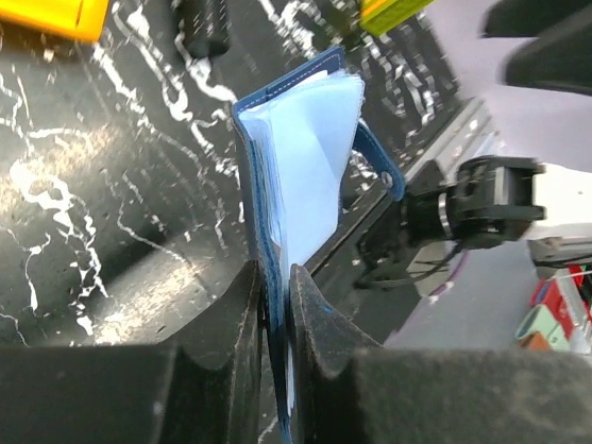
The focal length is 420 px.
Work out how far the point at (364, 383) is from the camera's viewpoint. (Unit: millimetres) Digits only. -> 37
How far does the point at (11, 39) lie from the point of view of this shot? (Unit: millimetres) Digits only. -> 279
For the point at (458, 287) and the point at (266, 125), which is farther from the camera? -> point at (458, 287)
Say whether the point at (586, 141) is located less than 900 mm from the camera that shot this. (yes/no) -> yes
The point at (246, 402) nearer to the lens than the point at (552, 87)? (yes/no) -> yes
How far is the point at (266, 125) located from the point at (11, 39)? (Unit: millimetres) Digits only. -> 242
